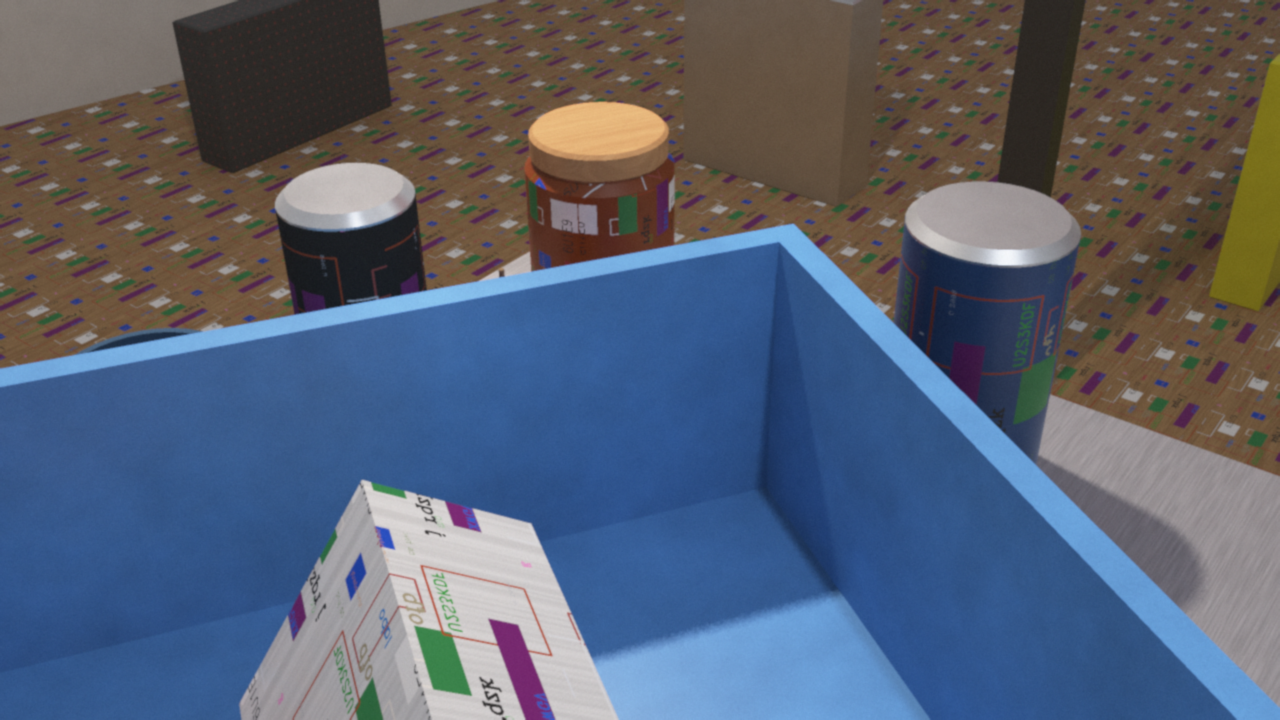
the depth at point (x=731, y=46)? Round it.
The range from the camera to point (x=731, y=46) is 108 inches.

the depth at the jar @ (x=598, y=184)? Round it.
The range from the camera to the jar @ (x=598, y=184) is 25 inches.

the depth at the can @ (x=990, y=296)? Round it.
The range from the camera to the can @ (x=990, y=296) is 19 inches.

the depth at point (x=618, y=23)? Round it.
The range from the camera to point (x=618, y=23) is 149 inches.

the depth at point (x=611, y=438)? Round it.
The range from the camera to point (x=611, y=438) is 20 inches.

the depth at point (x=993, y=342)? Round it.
The range from the camera to point (x=993, y=342) is 19 inches.

